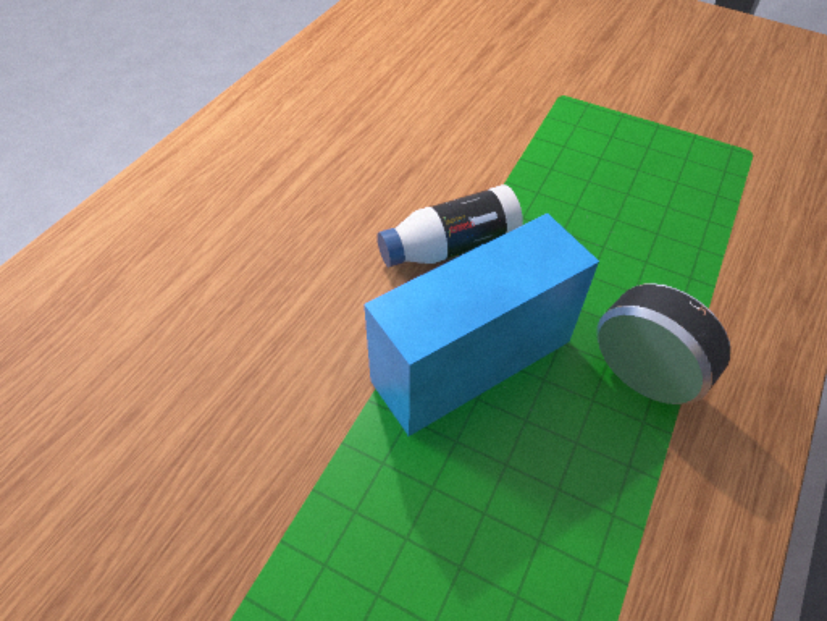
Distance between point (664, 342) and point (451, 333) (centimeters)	14.4
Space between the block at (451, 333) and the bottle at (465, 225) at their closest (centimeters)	5.0
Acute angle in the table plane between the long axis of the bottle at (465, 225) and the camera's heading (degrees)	66
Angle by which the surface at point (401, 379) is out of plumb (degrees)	0
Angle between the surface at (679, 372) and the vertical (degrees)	0
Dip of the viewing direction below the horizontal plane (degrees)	53
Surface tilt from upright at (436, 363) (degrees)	0
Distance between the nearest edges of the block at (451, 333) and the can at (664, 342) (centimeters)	1.6
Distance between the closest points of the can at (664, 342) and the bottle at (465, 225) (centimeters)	11.0
